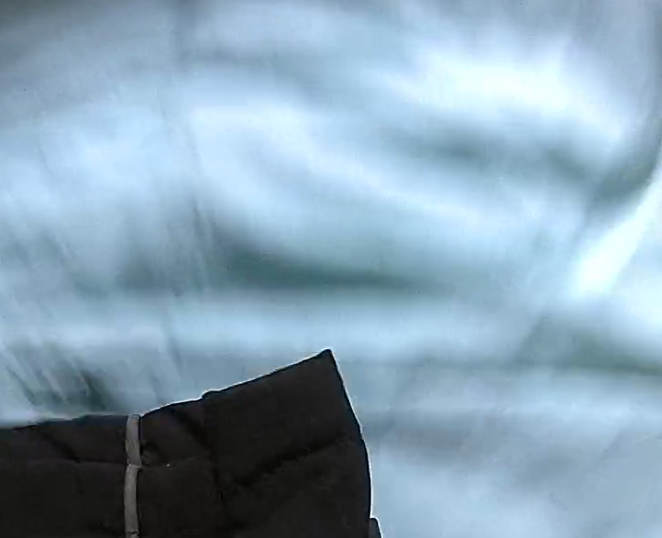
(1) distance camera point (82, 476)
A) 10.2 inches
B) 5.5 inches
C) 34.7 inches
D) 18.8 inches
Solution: B)
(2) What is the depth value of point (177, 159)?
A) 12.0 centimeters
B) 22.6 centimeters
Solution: B)
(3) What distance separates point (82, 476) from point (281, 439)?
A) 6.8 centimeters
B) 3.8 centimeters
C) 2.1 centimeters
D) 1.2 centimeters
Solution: A)
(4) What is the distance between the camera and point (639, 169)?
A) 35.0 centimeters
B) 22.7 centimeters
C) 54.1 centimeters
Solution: B)
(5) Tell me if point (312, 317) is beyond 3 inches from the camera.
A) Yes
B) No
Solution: A)
